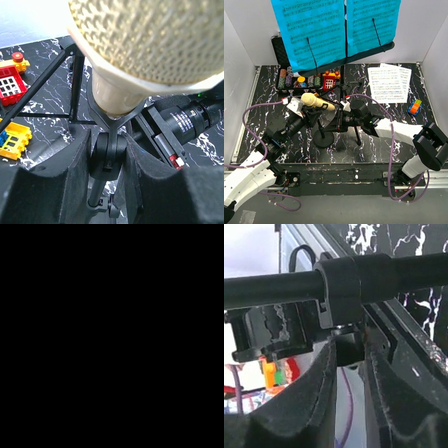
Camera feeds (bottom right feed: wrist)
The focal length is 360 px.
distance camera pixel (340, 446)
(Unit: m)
0.638
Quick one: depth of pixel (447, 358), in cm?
31.9
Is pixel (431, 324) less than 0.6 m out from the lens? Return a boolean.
True
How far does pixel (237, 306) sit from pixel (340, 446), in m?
0.541
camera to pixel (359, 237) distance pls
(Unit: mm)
415
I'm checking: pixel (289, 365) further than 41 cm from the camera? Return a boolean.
True
